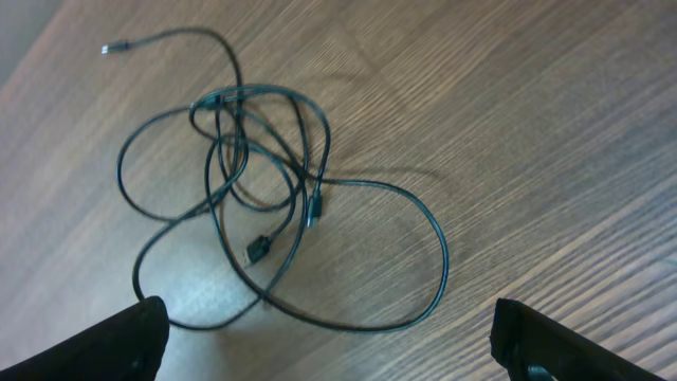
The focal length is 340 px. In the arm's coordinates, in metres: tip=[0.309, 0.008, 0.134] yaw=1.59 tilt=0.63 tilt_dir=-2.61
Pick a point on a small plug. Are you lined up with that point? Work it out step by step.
Small plug: pixel (315, 199)
Going straight down, the gripper lands at: (408, 263)
Gap right in the image: about -0.068 m
Gap up in the image: about 0.045 m
Image right, in the arm's axes = (cos(yaw), sin(yaw)) = (cos(1.59), sin(1.59)) = (-0.019, 1.000)
Image up, in the arm's axes = (-sin(yaw), cos(yaw)) = (-1.000, -0.019)
Move = gap right * image right + gap up * image up = -0.068 * (-0.019, 1.000) + 0.045 * (-1.000, -0.019) = (-0.044, -0.069) m
Target = tip + move = (0.309, 0.008) + (-0.044, -0.069) = (0.265, -0.061) m
Length of the move = sqrt((-0.044)^2 + (-0.069)^2) = 0.082 m
Lined up (within 0.02 m)? 0.082 >= 0.02, so no
